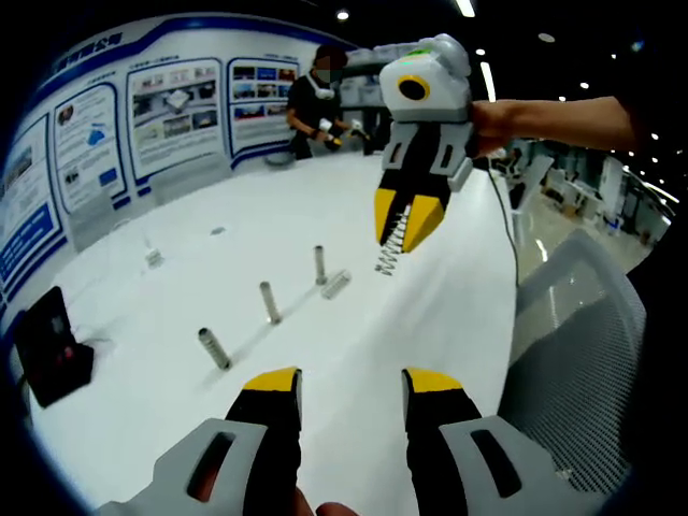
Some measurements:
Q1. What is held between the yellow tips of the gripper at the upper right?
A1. A metal coil spring.

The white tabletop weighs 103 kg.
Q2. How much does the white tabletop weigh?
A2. The white tabletop weighs 103 kg.

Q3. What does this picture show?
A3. A wide-angle view over a white tabletop with small metal cylinders standing on it, a hand-held gripper holding a spring above it, another gripper's jaws at the bottom, and a person in front of display panels in the background.

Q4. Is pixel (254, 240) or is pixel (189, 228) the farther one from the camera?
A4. Pixel (189, 228)

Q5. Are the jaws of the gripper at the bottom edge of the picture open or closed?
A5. The jaws at the bottom edge are open, with a wide gap between them.

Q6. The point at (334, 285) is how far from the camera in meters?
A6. 0.316 m

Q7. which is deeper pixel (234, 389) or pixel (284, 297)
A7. Pixel (284, 297)

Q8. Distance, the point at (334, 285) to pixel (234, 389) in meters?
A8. 0.190 m

